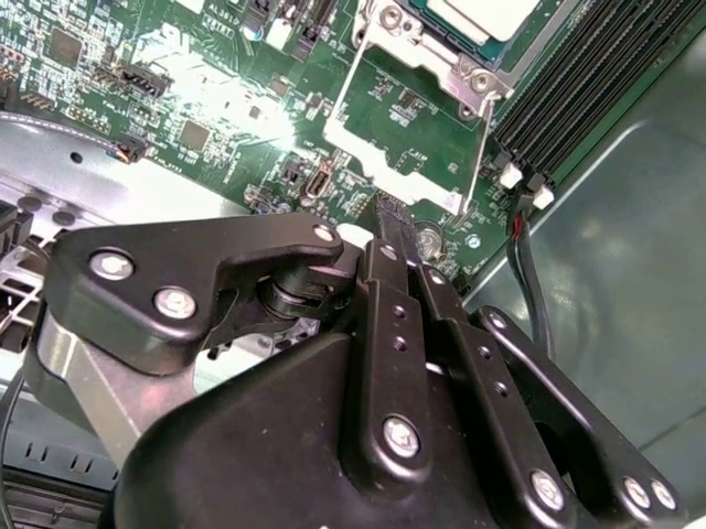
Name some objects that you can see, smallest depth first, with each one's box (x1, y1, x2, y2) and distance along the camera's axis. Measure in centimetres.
- black memory slot: [292, 0, 336, 62]; 16.8 cm
- black memory slot: [512, 0, 654, 153]; 17.6 cm
- black memory slot: [524, 1, 671, 154]; 17.8 cm
- black cable: [506, 215, 556, 361]; 18.5 cm
- green motherboard: [0, 0, 601, 276]; 19.4 cm
- black cable: [0, 111, 116, 151]; 19.8 cm
- black cable: [20, 239, 51, 262]; 20.5 cm

